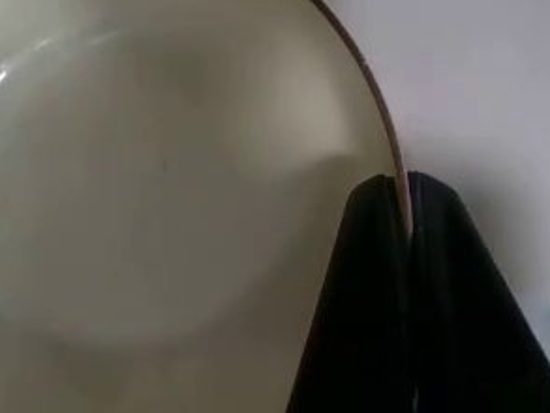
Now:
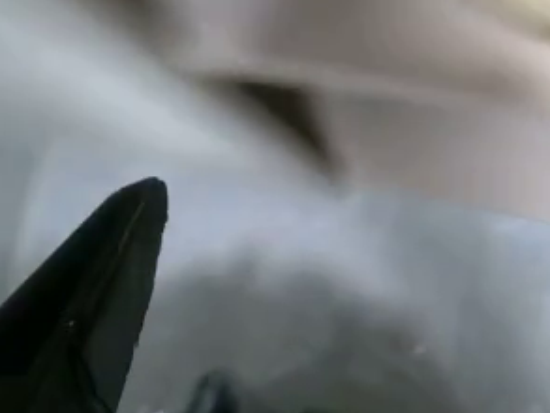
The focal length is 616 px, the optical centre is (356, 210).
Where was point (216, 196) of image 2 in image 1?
hidden
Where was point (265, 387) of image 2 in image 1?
out of view
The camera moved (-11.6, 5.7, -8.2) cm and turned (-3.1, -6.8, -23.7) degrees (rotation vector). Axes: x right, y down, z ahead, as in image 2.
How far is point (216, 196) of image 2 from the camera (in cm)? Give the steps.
Match in image 1: hidden, so can't triangulate
Depth by eye ≈ 73.3 cm
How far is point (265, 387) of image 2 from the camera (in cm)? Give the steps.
Match in image 1: out of view, so can't triangulate
Depth by eye ≈ 69.5 cm
